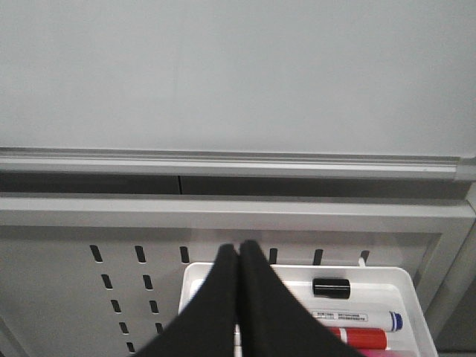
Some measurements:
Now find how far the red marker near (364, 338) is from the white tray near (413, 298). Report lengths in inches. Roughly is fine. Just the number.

2

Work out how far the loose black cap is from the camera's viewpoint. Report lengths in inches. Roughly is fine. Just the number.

13

